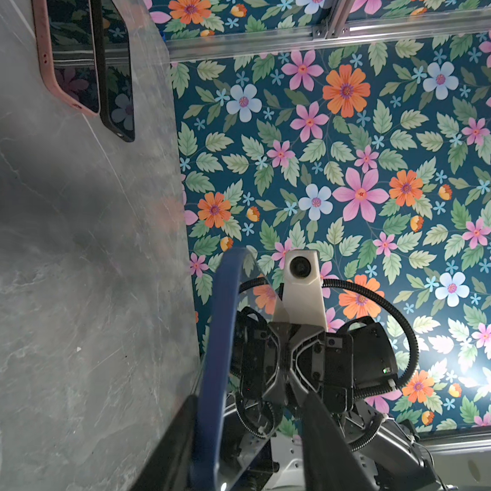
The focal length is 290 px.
Give me the fingertip distance to the phone case near (80,98).
Approximately 11.9 inches.
